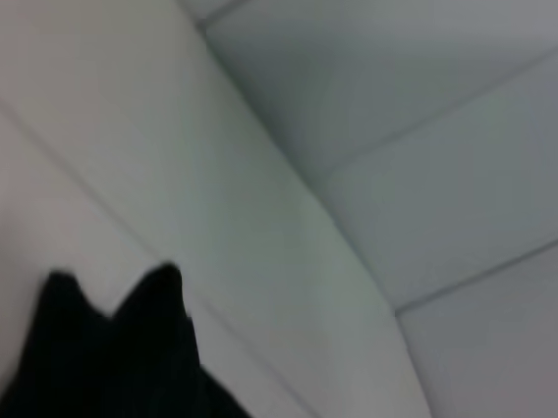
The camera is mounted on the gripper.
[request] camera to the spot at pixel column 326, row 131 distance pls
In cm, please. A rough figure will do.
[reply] 99 centimetres
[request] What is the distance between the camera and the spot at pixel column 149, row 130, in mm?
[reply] 501 millimetres
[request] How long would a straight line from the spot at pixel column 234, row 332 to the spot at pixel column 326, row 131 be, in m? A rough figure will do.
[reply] 0.59 metres
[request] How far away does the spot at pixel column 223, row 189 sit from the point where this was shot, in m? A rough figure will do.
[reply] 0.61 metres
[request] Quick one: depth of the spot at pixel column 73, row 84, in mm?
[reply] 416 millimetres
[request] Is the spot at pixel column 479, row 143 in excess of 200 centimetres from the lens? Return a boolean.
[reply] false
